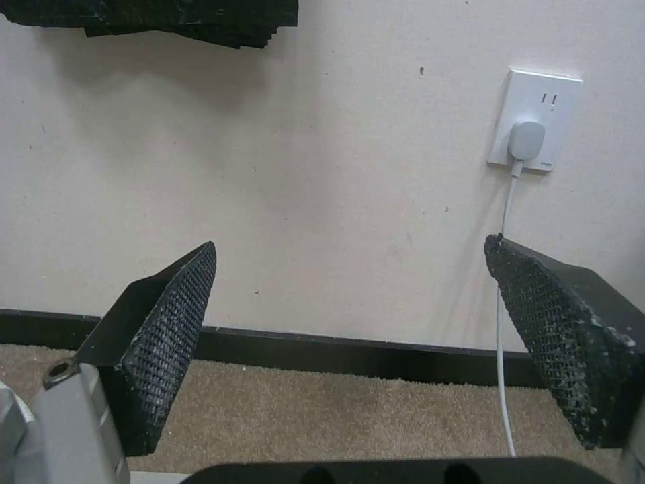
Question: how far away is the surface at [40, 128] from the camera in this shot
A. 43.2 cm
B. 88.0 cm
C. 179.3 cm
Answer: A

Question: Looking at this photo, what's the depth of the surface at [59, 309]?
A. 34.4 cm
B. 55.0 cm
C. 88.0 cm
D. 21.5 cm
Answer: B

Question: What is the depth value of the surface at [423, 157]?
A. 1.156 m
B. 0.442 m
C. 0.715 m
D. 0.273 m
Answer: B

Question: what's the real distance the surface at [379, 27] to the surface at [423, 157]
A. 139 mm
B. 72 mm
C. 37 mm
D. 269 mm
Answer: A

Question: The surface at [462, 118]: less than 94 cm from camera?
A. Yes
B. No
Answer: A

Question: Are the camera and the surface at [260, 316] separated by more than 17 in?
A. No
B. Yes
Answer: B

